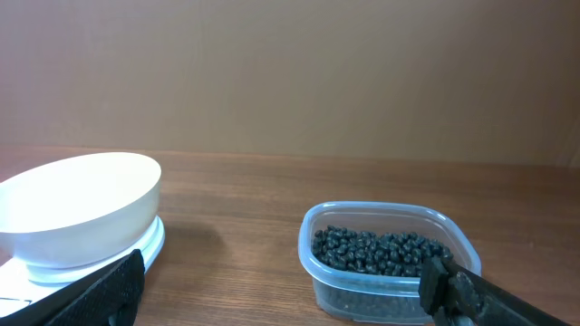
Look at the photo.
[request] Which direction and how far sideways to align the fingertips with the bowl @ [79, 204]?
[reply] 269 mm to the left
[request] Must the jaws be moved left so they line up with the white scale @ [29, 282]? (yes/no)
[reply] yes
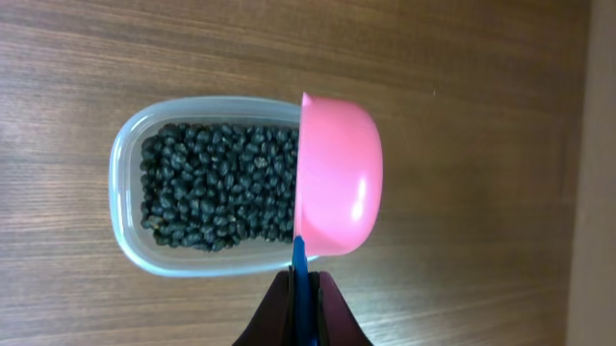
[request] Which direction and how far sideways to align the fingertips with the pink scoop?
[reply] 12 mm to the right
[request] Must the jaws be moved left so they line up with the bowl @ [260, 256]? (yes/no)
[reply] yes
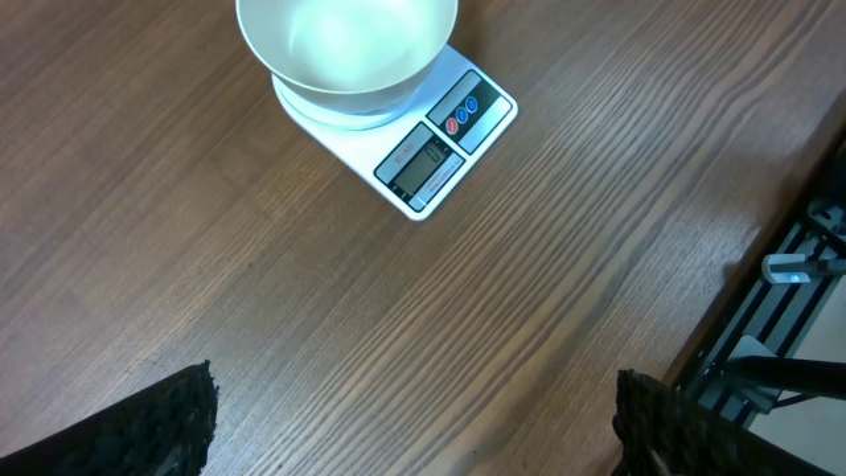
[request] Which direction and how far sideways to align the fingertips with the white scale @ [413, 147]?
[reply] 10 mm to the left
